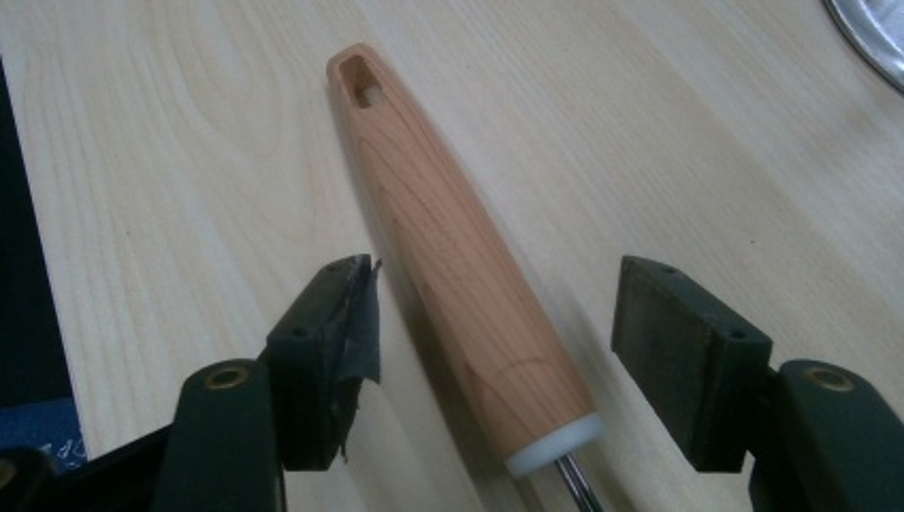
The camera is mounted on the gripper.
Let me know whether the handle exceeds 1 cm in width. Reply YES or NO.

YES.

